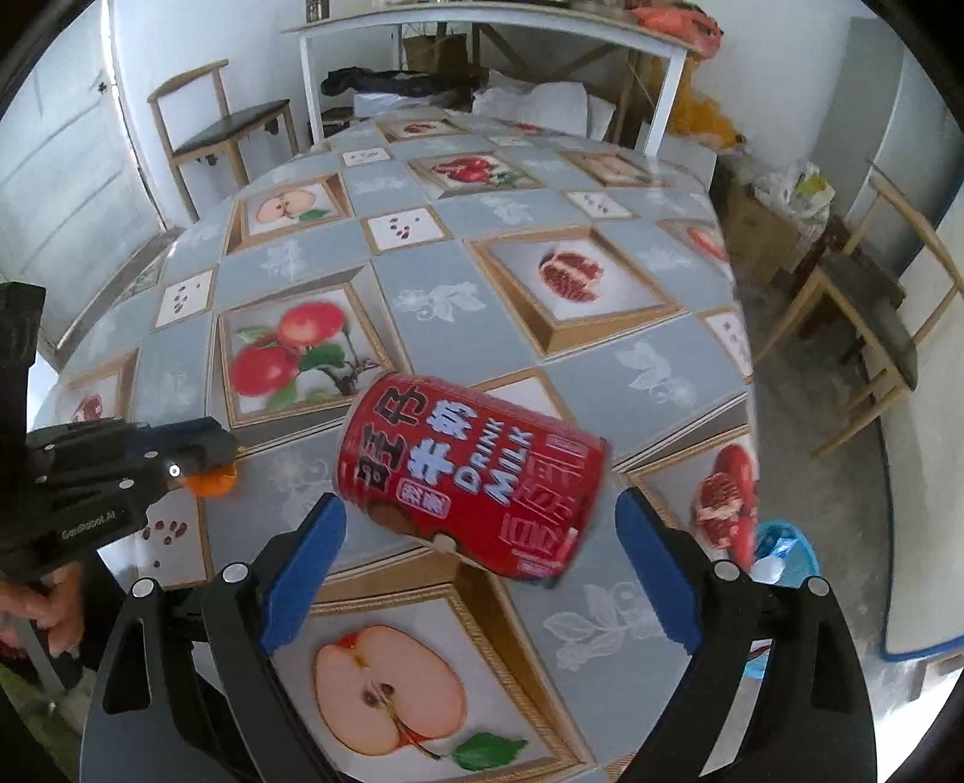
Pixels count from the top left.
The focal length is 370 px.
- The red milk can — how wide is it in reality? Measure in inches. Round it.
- 2 in
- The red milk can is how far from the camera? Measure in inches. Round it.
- 4 in
